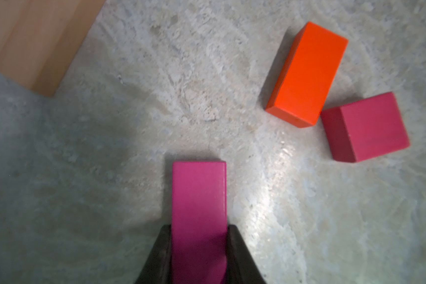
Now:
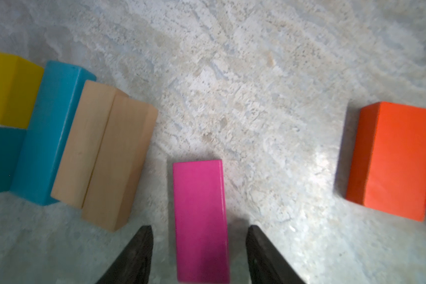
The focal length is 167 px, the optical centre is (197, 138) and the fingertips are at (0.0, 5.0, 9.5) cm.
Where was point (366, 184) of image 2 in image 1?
[280, 88]
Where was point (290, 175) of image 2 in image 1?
[224, 81]
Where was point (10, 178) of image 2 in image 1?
out of view
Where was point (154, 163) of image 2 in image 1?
[95, 44]
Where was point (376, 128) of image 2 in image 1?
[298, 45]
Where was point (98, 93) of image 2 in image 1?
out of view
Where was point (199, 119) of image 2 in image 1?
[151, 10]
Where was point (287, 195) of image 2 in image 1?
[217, 98]
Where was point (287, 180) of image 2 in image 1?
[220, 85]
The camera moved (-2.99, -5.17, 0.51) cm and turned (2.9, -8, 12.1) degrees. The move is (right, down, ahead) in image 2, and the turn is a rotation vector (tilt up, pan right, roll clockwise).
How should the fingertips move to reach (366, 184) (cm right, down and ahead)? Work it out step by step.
Match in image 1: (280, 88)
Lens distortion: small
Without the rotation = (280, 88) rotated by (-2.9, 8, -12.1) degrees = (297, 74)
Shift in y = 74 - 184 = -110 px
Pixels from centre = 74 - 138 = -64 px
Depth = (focal length * move down - pixels from centre * move ahead) / shift = (167 * (-5.17) - (-64) * 0.51) / (-110) = (-863.39 - (-32.64)) / (-110) = -830.75 / (-110) = 7.6 cm
Right of the camera ~ 7.8 cm
Down from the camera ~ 1.9 cm
From the fingertips = (right, down, depth) - fingertips = (7.8, 1.9, 7.6) - (0.0, 5.0, 9.5) = (7.8, -3.1, -1.9) cm
Would closing now pinch that exact spot? no
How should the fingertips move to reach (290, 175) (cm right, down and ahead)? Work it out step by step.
Match in image 1: (224, 81)
Lens distortion: small
Without the rotation = (224, 81) rotated by (-2.9, 8, -12.1) degrees = (236, 82)
Shift in y = 82 - 175 = -93 px
Pixels from centre = 82 - 138 = -56 px
Depth = (focal length * move down - pixels from centre * move ahead) / shift = (167 * (-5.17) - (-56) * 0.51) / (-93) = (-863.39 - (-28.56)) / (-93) = -834.83 / (-93) = 9.0 cm
Right of the camera = (x - centre x) * depth / focal length = (290 - 197) * 9.0 / 167 = 5.0 cm
Down from the camera = (y - centre y) * depth / focal length = (175 - 138) * 9.0 / 167 = 2.0 cm
From the fingertips = (right, down, depth) - fingertips = (5.0, 2.0, 9.0) - (0.0, 5.0, 9.5) = (5.0, -3.0, -0.5) cm
Would closing now pinch that exact spot? no
